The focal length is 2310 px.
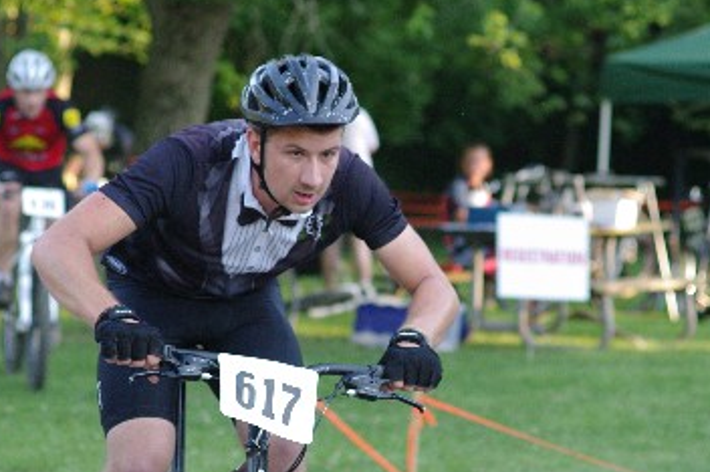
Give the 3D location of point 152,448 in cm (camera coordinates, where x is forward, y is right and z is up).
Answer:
(544, -48, -50)

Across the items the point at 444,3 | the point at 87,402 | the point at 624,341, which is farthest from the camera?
the point at 444,3

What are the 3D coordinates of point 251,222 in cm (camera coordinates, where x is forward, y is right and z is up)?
(550, -25, 3)

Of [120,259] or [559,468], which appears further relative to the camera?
[559,468]

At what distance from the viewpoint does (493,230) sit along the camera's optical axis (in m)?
18.2

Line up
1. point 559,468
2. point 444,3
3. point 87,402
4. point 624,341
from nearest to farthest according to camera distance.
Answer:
point 559,468, point 87,402, point 624,341, point 444,3

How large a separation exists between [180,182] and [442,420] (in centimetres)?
794

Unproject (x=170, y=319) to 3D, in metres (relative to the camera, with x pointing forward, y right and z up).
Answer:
(5.78, -0.46, -0.21)

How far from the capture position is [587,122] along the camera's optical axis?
4230cm

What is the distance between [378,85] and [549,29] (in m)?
3.47

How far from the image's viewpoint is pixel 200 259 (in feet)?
18.4

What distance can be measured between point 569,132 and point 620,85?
2088 cm

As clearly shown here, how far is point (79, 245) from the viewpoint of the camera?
5.28 meters

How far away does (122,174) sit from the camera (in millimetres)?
5343

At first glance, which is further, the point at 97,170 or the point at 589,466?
the point at 97,170

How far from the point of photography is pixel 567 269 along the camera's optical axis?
17242mm

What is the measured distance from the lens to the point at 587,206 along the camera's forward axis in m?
18.9

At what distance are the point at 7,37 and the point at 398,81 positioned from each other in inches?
255

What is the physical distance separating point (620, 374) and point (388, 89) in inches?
890

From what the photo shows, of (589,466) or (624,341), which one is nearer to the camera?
(589,466)

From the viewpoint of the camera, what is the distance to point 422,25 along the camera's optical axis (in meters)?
36.9

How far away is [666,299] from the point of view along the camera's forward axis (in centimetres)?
2352

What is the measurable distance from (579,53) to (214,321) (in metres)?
35.3
